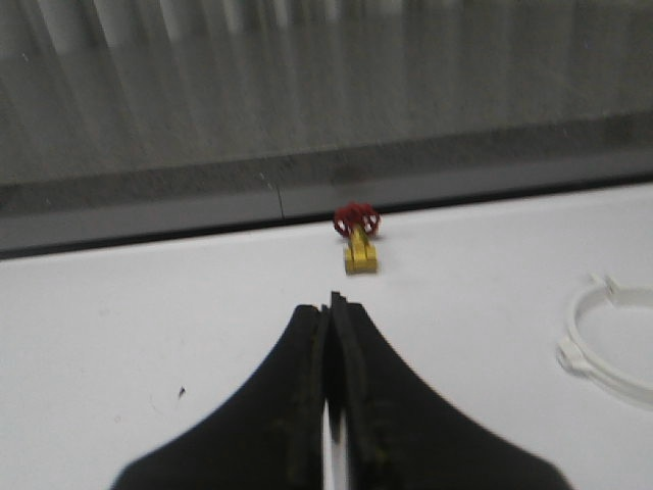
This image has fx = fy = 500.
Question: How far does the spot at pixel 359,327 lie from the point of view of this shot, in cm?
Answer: Its depth is about 10.8 cm.

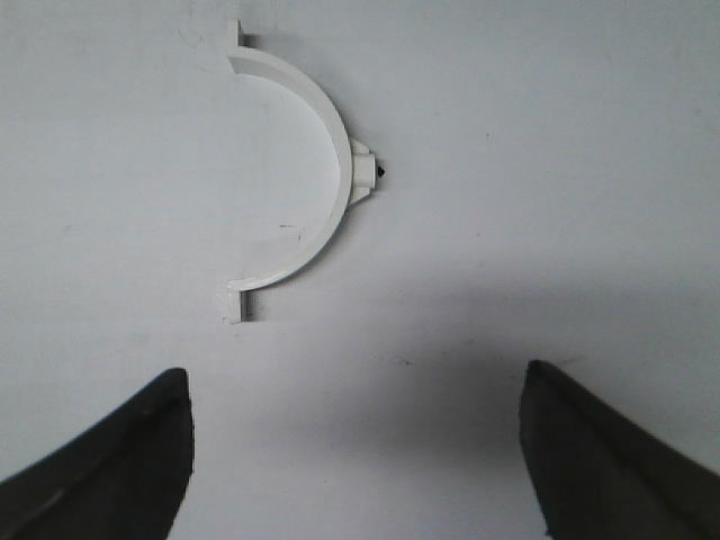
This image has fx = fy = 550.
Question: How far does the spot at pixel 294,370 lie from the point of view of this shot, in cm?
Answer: Its depth is about 28.8 cm.

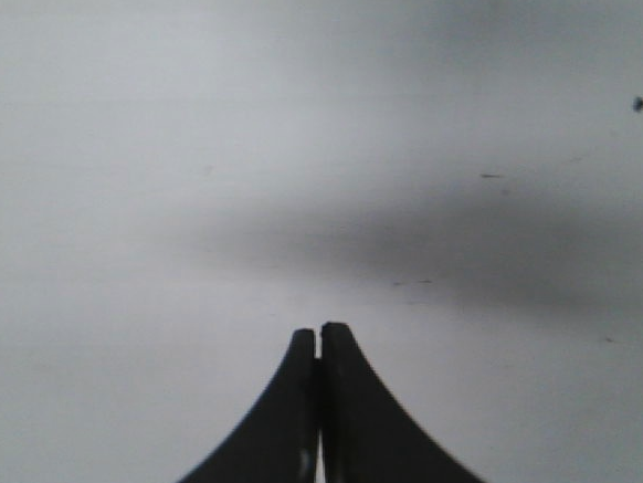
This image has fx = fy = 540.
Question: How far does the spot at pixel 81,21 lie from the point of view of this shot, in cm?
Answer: Its depth is about 18.9 cm.

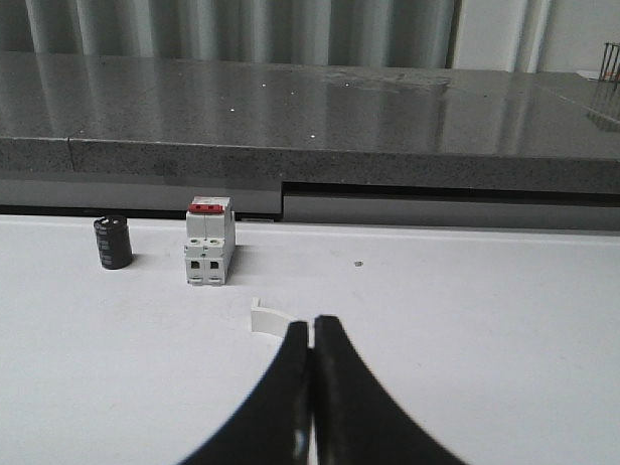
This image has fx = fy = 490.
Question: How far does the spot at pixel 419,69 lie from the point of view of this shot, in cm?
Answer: Its depth is about 103.7 cm.

